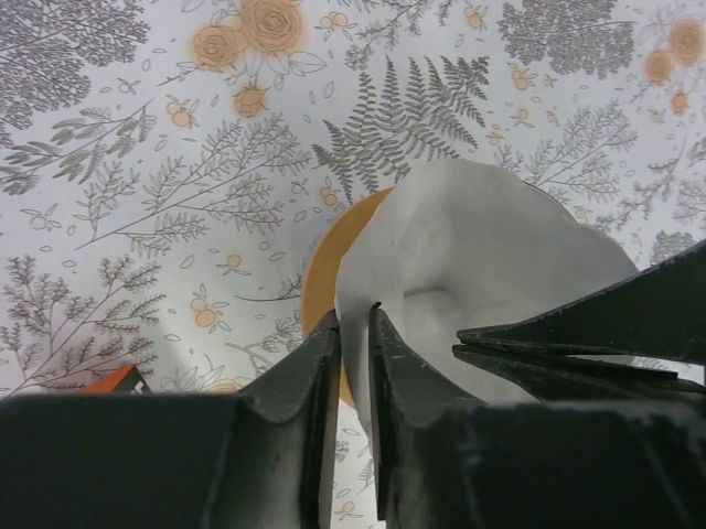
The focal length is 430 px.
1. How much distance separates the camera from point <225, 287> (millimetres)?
Depth: 290 millimetres.
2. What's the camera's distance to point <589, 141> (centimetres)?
Close to 36.1 centimetres.
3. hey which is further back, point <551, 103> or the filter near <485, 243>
Point <551, 103> is farther.
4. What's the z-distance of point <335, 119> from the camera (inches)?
Depth: 11.9 inches.
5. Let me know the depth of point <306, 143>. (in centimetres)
29.9 centimetres.
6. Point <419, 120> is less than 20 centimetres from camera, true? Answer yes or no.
no
